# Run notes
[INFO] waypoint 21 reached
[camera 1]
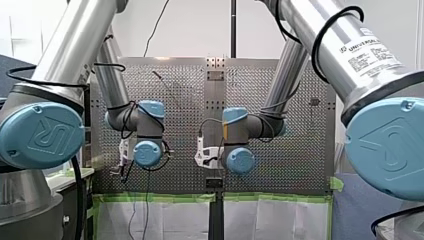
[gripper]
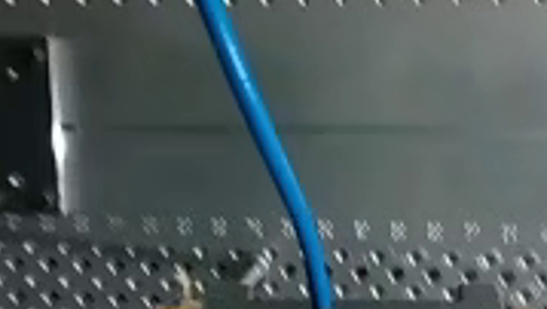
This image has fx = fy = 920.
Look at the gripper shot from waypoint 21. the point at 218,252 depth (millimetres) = 516
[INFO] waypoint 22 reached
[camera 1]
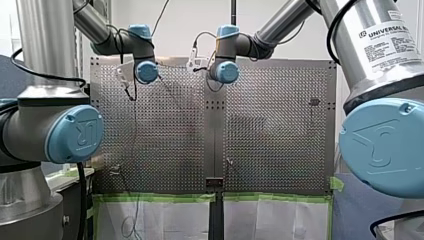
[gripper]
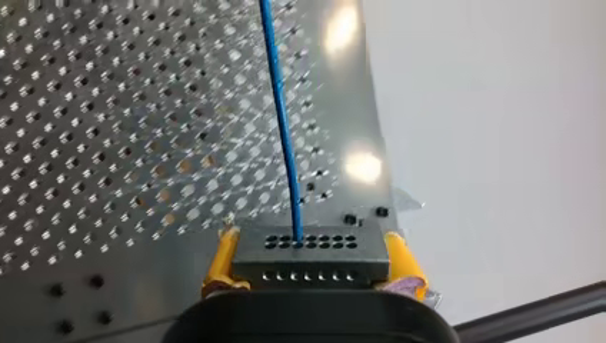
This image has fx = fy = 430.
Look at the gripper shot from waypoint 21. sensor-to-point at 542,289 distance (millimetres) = 483
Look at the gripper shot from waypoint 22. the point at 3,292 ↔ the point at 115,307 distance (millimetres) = 84
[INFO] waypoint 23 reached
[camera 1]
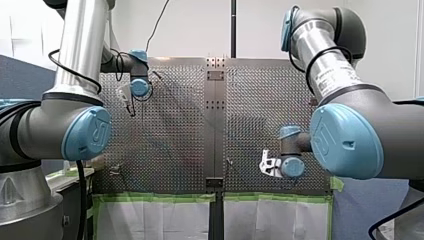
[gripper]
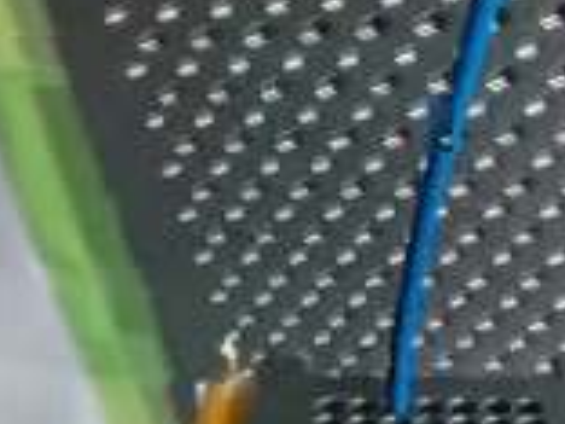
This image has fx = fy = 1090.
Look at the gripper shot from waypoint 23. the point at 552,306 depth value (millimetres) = 391
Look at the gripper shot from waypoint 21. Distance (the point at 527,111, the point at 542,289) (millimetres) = 96
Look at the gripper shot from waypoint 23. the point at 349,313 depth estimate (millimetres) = 427
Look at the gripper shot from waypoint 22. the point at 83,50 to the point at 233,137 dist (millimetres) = 131
